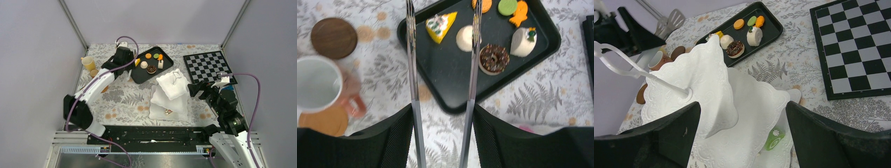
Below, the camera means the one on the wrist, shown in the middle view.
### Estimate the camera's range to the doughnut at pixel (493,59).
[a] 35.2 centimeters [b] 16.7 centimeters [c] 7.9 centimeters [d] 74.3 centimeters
[a]

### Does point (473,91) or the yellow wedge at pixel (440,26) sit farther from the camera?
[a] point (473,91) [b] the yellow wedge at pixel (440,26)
[b]

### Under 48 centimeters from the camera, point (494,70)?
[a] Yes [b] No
[a]

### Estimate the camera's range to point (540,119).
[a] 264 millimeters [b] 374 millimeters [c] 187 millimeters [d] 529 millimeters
[b]

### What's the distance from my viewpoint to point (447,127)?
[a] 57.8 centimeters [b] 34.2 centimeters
[b]

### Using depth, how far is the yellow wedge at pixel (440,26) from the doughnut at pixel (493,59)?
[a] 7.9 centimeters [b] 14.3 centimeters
[b]

